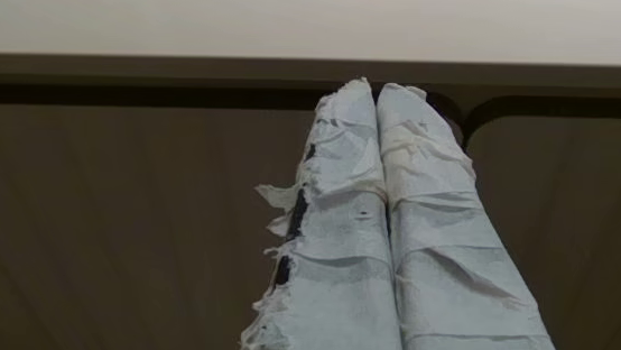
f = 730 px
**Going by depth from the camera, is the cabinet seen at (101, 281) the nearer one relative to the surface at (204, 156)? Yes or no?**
no

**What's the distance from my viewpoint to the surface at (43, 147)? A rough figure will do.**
About 454 mm from the camera.

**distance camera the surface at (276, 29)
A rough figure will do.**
Estimated at 402 mm.

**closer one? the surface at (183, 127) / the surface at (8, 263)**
The surface at (183, 127) is in front.

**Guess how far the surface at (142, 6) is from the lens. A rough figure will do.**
Estimated at 416 mm.

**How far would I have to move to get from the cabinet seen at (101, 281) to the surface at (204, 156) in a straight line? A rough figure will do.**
Roughly 182 mm.

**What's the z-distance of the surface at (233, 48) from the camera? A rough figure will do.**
That's 393 mm.

